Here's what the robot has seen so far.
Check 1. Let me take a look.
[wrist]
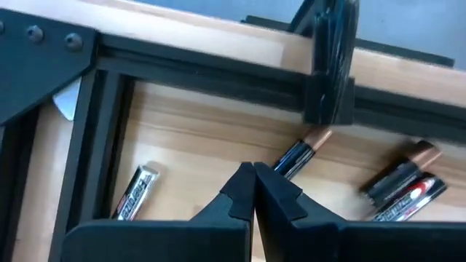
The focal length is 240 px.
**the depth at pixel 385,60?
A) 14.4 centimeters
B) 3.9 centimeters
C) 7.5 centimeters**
A) 14.4 centimeters

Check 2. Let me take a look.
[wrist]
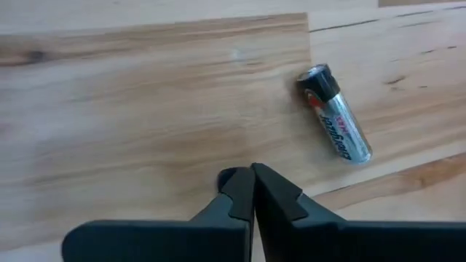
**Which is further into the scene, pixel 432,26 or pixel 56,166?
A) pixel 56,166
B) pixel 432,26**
B) pixel 432,26

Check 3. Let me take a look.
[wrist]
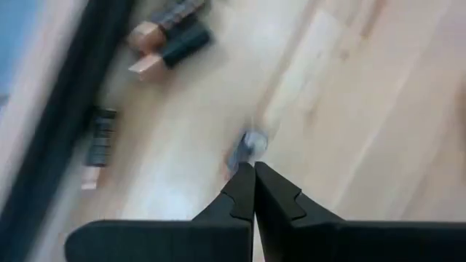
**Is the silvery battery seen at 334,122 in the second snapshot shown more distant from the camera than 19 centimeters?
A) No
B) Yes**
A) No

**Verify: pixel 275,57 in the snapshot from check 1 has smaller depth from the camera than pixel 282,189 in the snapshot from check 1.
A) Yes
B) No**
B) No

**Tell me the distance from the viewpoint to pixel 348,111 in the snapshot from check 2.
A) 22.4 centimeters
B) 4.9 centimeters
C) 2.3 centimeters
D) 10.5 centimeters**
D) 10.5 centimeters

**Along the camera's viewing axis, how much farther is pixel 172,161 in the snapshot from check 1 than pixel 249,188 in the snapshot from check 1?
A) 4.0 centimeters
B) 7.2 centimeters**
B) 7.2 centimeters

